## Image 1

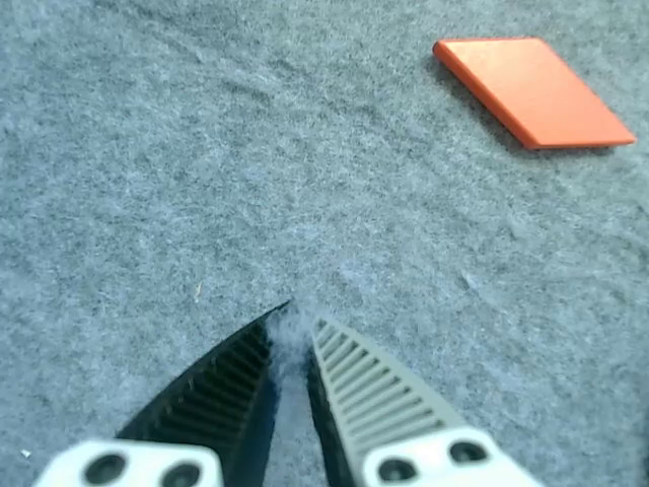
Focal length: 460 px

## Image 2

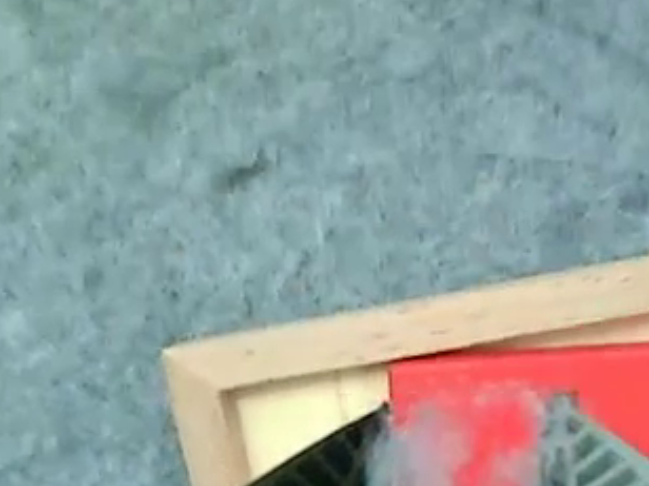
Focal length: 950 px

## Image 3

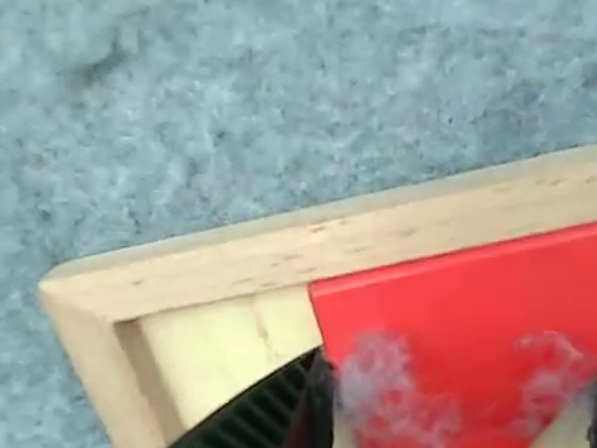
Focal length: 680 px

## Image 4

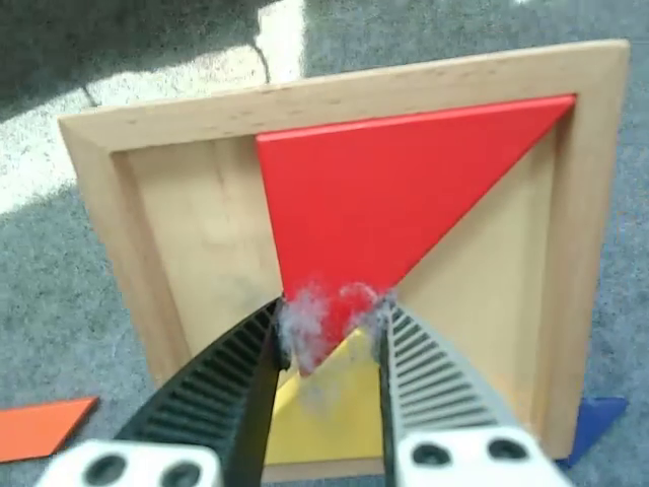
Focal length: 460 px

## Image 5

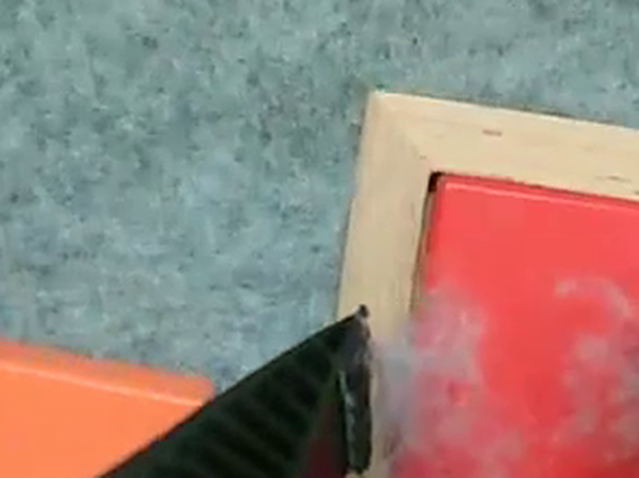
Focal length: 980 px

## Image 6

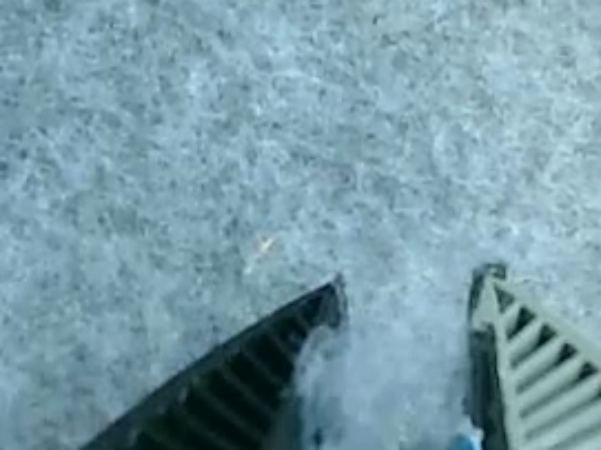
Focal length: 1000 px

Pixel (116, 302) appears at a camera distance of 5.4 in.
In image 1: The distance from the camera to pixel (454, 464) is 2.8 in.
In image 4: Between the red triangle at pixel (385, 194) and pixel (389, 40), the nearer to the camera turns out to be the red triangle at pixel (385, 194).
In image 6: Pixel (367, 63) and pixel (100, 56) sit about 1.5 in from each other.
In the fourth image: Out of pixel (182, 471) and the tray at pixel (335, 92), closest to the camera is pixel (182, 471).
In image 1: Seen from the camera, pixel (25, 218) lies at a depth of 6.1 in.
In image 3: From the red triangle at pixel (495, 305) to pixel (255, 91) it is 2.0 in.
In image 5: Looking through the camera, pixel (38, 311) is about 5.6 in away.
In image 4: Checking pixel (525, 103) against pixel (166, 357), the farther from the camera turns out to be pixel (166, 357).
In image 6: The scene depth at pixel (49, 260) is 5.4 in.
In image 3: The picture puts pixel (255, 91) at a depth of 4.2 in.
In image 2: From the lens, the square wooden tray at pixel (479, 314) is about 7.0 in away.
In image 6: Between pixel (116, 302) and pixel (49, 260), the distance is 0.4 in.
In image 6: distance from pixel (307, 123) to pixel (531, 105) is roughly 1.4 in
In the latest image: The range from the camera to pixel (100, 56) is 5.4 in.
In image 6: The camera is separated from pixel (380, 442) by 5.7 in.
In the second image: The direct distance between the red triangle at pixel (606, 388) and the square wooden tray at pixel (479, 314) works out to 1.1 in.
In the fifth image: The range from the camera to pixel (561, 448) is 5.0 in.
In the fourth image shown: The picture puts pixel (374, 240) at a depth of 4.9 in.
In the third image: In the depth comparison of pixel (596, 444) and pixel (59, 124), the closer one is pixel (596, 444).
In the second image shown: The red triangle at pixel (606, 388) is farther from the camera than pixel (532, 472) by 2.2 in.
